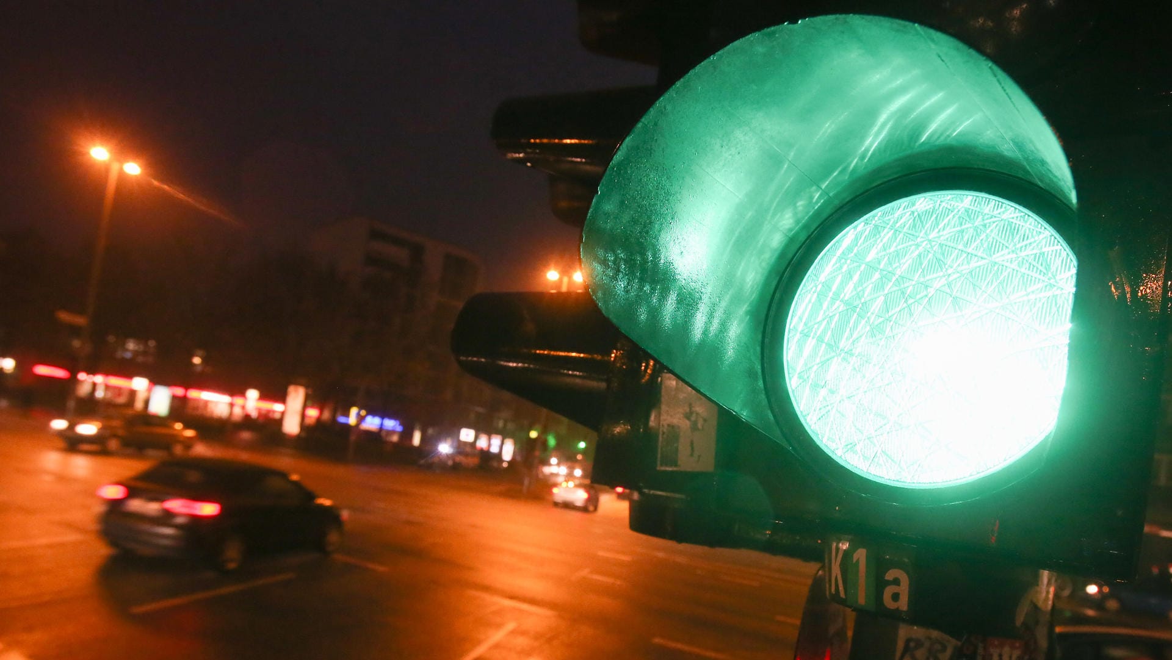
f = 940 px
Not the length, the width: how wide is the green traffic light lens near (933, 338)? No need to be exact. 8 in
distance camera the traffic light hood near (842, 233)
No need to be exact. 24 in
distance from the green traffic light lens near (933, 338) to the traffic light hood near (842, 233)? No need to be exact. 3 in
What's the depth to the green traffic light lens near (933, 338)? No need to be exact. 23 in
